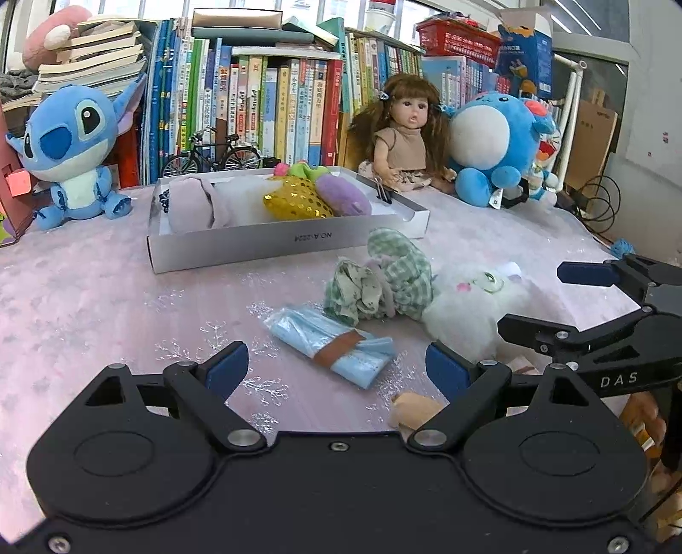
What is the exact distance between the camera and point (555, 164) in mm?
738

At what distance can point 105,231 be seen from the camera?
0.302 metres

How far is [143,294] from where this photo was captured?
22.1 centimetres

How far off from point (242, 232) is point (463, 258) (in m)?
0.240

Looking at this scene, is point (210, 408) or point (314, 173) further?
point (314, 173)

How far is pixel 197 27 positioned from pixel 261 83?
0.167 metres

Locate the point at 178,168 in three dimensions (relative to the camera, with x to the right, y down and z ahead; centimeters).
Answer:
(-26.5, -16.6, 46.2)

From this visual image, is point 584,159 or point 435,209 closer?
point 435,209

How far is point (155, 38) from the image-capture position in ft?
1.129

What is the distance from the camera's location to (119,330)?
0.182 m

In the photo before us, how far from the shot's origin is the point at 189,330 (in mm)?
198

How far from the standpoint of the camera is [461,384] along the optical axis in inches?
3.94

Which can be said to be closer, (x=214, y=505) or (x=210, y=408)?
(x=214, y=505)

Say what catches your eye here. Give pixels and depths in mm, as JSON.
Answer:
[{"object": "purple plush", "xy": [343, 196], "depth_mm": 330}, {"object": "doll", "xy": [405, 136], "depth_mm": 537}, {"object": "blue plastic packet", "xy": [333, 345], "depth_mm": 190}, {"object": "round blue plush", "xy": [494, 144], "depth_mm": 487}, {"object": "gold sequin toy", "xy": [296, 202], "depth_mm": 313}, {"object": "white fluffy toy", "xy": [473, 307], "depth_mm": 190}]

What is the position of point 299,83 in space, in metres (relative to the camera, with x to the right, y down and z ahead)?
(-0.075, -0.350, 0.524)

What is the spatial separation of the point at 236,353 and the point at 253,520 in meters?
0.083

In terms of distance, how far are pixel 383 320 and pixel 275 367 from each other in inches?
3.53

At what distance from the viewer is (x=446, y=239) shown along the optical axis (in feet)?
1.263
